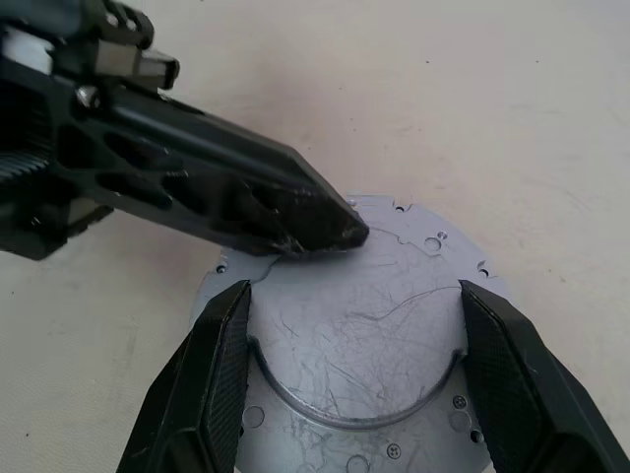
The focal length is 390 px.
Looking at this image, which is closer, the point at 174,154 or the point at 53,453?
the point at 174,154

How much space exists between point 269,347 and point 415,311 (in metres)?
0.038

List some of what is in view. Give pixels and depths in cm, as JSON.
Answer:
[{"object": "lid", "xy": [395, 339], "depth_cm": 9.4}]

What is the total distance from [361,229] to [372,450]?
5.1cm

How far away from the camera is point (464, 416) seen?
87 mm

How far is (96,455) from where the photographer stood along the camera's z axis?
112mm

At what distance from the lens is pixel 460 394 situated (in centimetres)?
9.0

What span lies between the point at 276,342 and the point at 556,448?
59mm

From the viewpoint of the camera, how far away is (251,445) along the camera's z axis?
8.5 cm

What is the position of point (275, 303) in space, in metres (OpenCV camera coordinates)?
(-0.009, 0.018, 0.101)

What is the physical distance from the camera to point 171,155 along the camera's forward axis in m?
0.086

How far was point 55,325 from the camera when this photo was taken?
0.431ft

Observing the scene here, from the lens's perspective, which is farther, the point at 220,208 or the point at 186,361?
the point at 220,208

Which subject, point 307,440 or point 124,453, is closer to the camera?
point 124,453

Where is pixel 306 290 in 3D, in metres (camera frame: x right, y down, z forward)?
(-0.001, 0.015, 0.102)

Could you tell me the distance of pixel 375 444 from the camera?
8.3 cm

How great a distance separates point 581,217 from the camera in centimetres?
15.3

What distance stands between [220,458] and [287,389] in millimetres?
24
